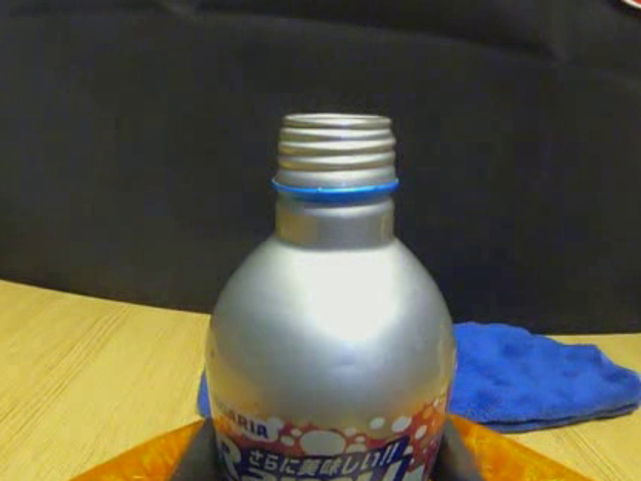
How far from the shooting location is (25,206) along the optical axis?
1.339ft

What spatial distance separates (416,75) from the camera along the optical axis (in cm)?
36.2

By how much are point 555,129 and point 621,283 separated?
0.235 meters

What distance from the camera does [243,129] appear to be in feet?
1.248

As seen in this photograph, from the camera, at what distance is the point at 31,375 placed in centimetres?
30.6

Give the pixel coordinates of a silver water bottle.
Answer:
[329,330]

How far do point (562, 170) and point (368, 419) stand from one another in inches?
15.60

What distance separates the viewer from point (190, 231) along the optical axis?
1.372ft

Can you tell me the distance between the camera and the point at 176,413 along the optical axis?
11.73 inches

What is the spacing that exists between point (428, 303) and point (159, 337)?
0.348 m

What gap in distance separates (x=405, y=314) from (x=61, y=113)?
0.394 meters

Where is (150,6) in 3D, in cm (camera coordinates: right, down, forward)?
(-13.7, -21.1, 33.9)

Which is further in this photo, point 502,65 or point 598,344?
point 598,344

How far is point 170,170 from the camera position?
1.295 feet

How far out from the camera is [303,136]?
93mm

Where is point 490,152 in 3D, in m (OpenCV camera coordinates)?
(0.144, -0.083, 0.395)

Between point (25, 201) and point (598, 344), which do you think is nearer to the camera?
point (25, 201)

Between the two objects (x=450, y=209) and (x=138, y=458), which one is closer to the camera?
(x=138, y=458)
